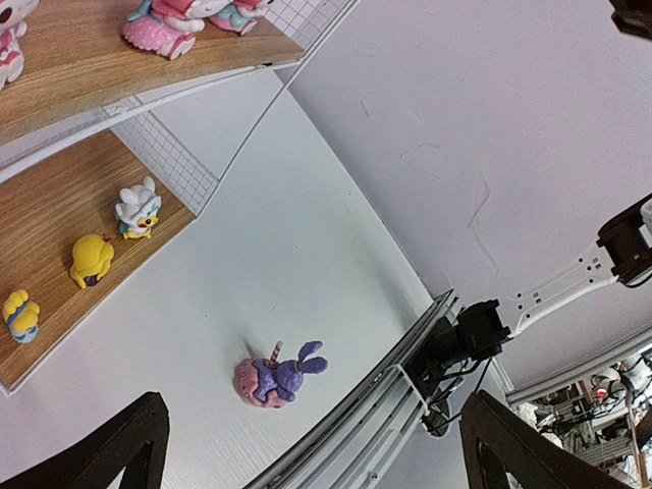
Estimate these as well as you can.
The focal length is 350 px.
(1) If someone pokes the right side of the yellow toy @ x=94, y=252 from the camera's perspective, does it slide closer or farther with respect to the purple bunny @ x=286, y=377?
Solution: Farther
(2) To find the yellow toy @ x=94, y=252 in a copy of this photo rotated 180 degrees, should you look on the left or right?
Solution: Right
